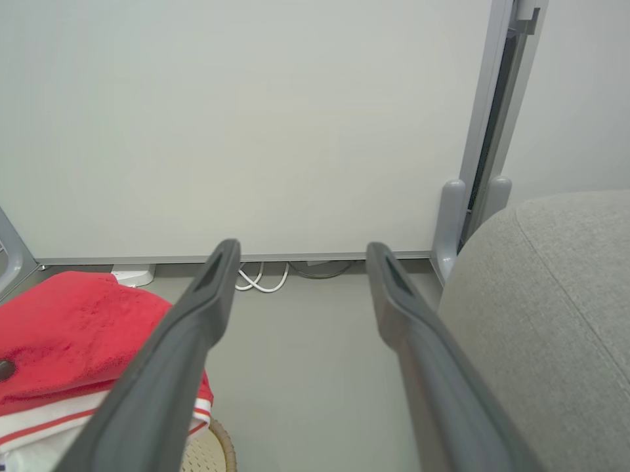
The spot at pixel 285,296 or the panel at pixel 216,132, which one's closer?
the panel at pixel 216,132
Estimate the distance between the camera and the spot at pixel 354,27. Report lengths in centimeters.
45.3 cm
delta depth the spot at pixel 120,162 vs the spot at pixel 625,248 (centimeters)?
34.7 cm
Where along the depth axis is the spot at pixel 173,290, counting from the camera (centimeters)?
73.9 cm
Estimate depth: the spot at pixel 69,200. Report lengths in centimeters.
63.2 cm
